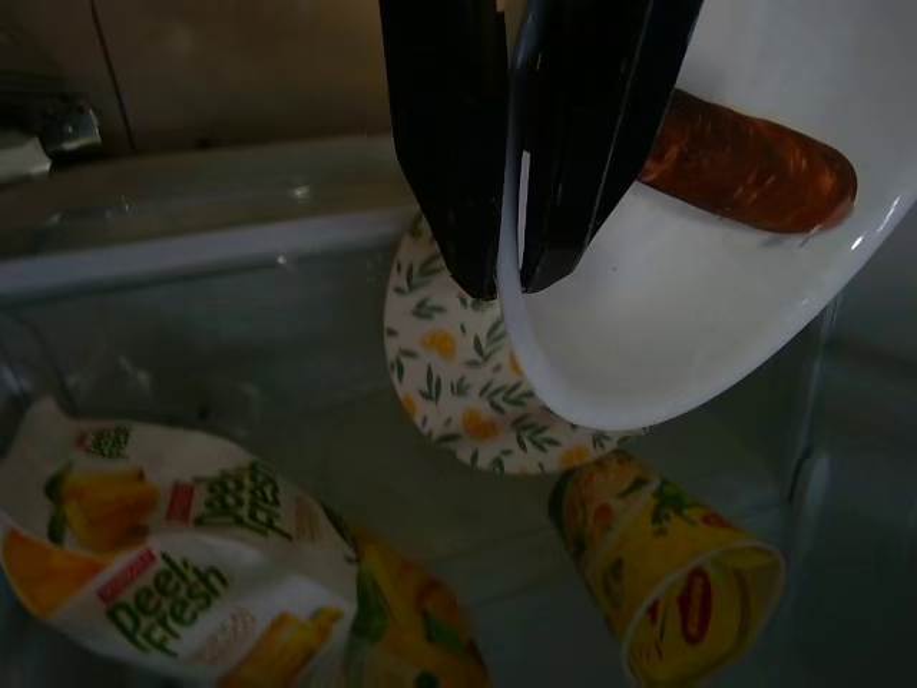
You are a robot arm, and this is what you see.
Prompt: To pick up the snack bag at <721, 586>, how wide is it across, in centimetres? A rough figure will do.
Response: 5 centimetres

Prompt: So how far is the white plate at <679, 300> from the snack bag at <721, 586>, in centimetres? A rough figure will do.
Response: About 12 centimetres apart.

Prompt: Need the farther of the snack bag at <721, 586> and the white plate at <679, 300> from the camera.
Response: The snack bag is the farther one.

